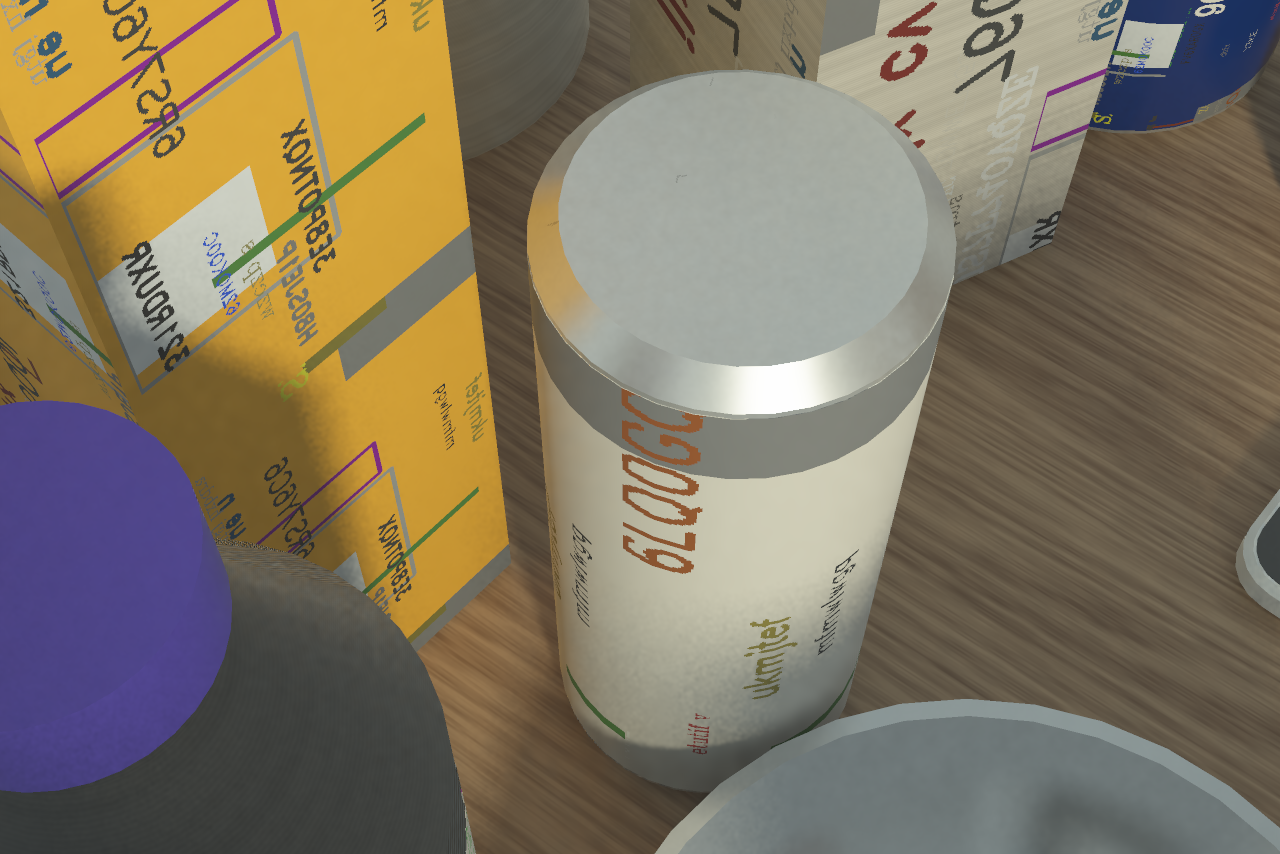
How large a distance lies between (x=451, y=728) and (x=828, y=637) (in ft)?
0.277

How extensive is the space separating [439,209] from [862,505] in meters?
0.070

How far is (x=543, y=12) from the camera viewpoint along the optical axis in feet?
1.263

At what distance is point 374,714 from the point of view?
188 millimetres

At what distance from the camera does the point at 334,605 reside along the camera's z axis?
19.6cm

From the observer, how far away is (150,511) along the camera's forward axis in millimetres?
153

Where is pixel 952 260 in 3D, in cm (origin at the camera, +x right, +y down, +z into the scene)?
(3.8, -2.0, 22.9)

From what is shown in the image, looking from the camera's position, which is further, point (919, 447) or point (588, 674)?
point (919, 447)

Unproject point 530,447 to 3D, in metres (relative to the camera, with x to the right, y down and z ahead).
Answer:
(-0.021, 0.004, 0.366)

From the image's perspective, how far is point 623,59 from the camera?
16.46 inches

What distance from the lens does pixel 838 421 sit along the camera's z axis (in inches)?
8.79

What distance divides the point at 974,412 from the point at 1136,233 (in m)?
0.058

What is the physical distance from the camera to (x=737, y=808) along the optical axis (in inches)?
11.75

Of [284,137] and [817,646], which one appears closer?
[284,137]

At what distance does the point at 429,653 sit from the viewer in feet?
1.126

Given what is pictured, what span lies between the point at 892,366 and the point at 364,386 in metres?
0.083

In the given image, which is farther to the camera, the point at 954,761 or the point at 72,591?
the point at 954,761
